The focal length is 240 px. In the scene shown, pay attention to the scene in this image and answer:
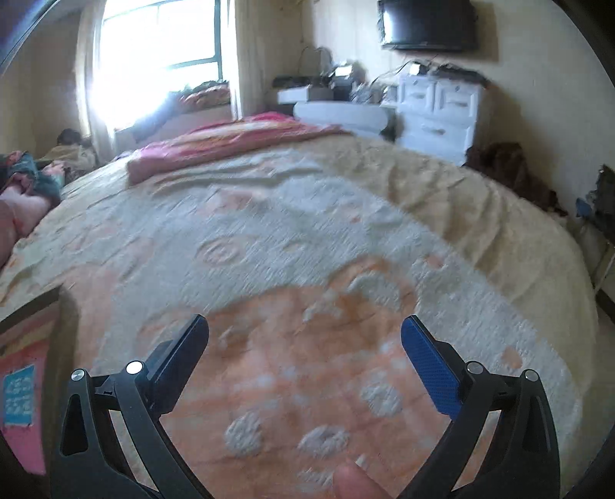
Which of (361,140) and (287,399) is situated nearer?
(287,399)

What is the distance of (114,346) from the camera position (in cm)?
14.5

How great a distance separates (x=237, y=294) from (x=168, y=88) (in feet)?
10.140

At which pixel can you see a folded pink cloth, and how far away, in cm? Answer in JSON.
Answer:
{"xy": [214, 145], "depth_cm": 61.9}

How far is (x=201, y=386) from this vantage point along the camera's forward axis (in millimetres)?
130

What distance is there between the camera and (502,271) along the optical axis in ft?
0.667

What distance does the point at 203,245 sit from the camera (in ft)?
0.848

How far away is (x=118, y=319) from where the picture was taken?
16.9 cm

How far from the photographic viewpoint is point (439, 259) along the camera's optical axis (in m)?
0.222

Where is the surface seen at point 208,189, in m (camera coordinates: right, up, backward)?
(-0.175, 0.114, -0.394)

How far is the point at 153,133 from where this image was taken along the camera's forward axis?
1904mm

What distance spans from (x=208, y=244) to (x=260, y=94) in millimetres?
2717

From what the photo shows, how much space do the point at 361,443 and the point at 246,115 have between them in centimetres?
278.1

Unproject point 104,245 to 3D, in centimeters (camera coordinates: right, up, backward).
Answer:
(-32.1, 1.1, -27.6)

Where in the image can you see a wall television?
[426, 22]

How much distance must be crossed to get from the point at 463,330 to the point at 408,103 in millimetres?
1438

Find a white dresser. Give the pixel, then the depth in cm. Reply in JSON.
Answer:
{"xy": [437, 110], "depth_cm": 96.6}

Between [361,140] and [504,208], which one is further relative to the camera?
[361,140]

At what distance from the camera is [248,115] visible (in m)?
2.269

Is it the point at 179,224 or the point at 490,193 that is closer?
the point at 179,224
